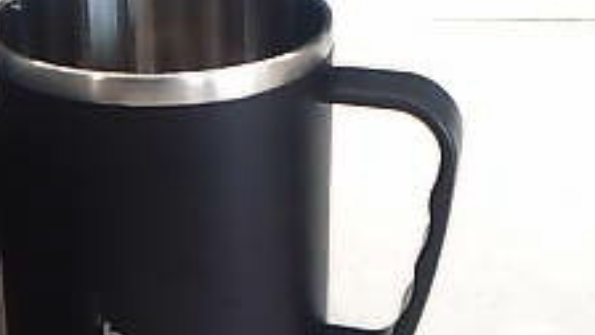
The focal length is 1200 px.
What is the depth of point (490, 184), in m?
0.449
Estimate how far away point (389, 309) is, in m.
0.371
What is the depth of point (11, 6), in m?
0.307
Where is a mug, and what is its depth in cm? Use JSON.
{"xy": [163, 97], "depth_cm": 26.0}
